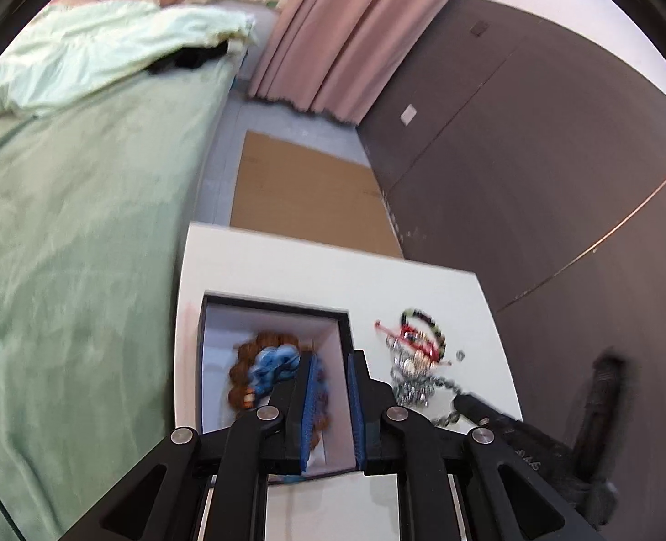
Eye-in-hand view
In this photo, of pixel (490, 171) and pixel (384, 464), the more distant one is pixel (490, 171).
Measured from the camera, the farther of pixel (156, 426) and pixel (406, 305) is pixel (406, 305).
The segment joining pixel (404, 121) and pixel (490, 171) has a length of 62.9 cm.
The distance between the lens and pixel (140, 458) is 12.8 cm.
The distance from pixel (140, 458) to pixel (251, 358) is 11.9 cm.
